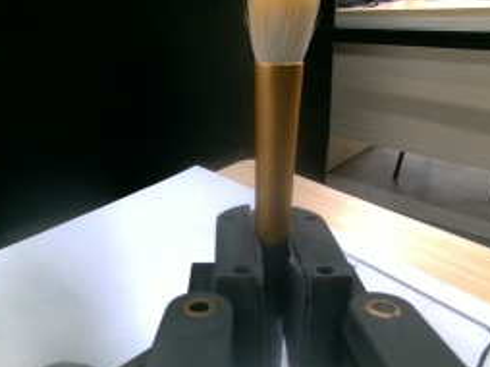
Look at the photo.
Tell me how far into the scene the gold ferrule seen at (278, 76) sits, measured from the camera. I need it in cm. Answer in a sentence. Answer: The camera is separated from the gold ferrule seen at (278, 76) by 7.5 centimetres.
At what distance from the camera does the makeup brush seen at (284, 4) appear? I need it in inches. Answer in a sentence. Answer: The makeup brush seen at (284, 4) lies at roughly 2.7 inches from the camera.
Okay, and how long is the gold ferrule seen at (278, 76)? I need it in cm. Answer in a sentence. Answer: Judging from the image, the gold ferrule seen at (278, 76) is about 3.6 centimetres long.
